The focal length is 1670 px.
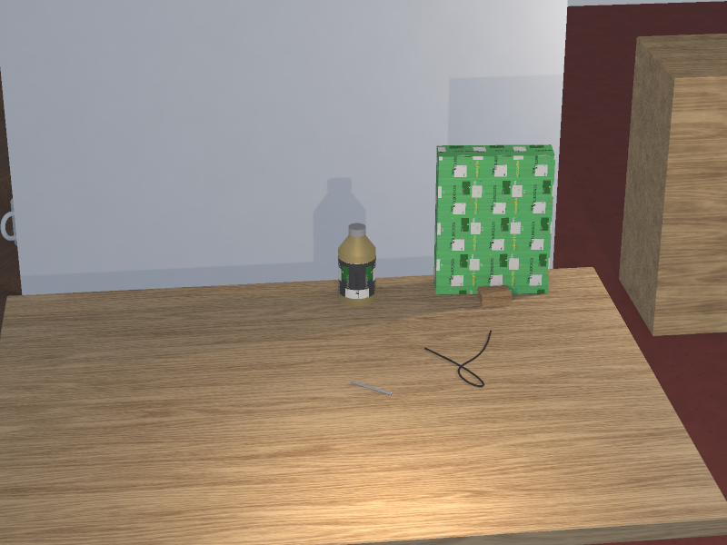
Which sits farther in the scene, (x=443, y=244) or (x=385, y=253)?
(x=385, y=253)

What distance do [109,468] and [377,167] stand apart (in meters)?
1.065

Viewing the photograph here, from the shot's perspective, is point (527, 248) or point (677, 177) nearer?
point (527, 248)

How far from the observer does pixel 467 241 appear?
2.872 metres

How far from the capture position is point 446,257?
2.884 metres

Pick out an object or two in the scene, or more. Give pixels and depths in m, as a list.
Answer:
- box [493,218]: 2.855 m
- block [494,296]: 2.866 m

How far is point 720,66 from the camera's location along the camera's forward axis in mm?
4281

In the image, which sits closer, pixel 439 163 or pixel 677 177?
pixel 439 163

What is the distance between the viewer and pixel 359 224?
2851 mm

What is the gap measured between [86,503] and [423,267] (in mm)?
1212

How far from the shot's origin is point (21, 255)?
325.2 centimetres

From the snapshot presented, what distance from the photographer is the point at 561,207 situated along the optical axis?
17.439ft

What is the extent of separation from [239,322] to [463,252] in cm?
40.7

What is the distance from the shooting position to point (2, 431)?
2.495 m

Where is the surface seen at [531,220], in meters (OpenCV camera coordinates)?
(0.288, -0.090, 2.859)

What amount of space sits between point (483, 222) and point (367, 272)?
216 mm

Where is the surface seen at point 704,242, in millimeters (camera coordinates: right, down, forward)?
(902, -78, 4405)

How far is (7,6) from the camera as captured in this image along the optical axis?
3.040 metres
